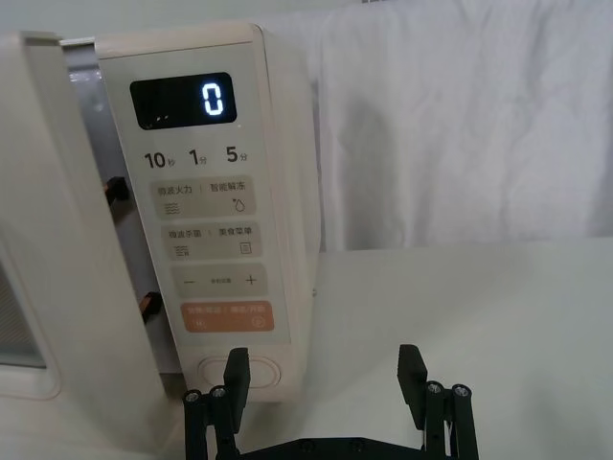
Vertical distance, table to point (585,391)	0.0 cm
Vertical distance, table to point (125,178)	18.5 cm
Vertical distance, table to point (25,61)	24.2 cm
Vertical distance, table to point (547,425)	0.0 cm
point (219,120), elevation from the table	21.2 cm
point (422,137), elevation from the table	13.0 cm
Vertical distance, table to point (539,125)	13.7 cm
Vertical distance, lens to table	23.3 cm
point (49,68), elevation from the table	24.0 cm
